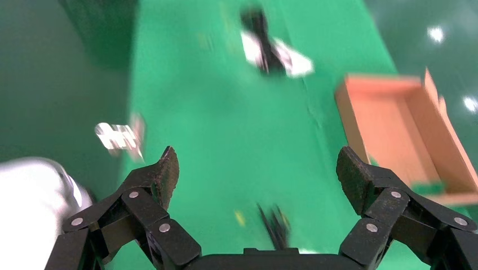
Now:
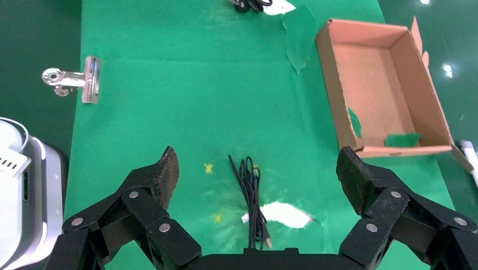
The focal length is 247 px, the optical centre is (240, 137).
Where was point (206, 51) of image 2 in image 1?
[235, 108]
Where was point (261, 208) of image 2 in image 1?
hidden
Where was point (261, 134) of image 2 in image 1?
[288, 184]
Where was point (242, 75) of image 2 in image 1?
[268, 129]
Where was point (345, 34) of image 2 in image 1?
[362, 89]
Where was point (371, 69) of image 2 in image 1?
[389, 120]
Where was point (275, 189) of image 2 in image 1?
[303, 239]
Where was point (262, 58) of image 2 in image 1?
[286, 113]
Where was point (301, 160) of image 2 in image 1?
[326, 209]
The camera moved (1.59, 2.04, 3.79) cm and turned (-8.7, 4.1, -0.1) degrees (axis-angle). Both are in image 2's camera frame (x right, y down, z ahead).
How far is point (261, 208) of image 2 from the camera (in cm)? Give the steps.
Match in image 1: hidden, so can't triangulate
Depth: about 34.6 cm
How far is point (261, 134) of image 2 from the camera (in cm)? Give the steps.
Match in image 1: (288, 184)
Lens distortion: small
With the camera's turn undone = (288, 184) rotated by (8.7, -4.1, 0.1) degrees = (269, 146)
Disparity in y = 146 - 134 = 12 px
Pixels from centre = 146 - 137 = 9 px
Depth = (focal length * move down - pixels from centre * move ahead) / disparity = (247 * 2.04 - 9 * 3.79) / 12 = (503.88 - 34.11) / 12 = 469.77 / 12 = 39.1 cm
